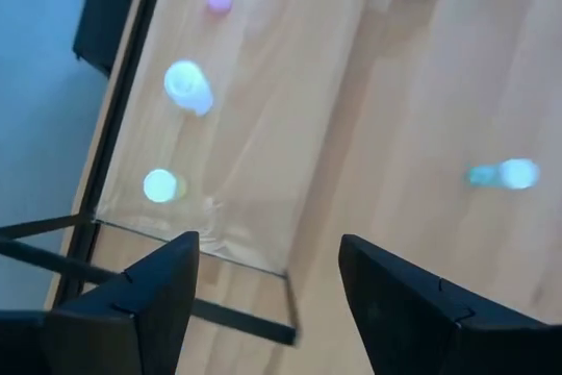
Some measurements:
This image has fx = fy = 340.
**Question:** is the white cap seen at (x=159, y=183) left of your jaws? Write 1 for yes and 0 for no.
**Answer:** 1

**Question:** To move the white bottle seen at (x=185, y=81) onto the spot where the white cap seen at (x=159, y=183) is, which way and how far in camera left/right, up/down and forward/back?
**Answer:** 0.020 m to the left; 0.083 m down; 0.002 m back

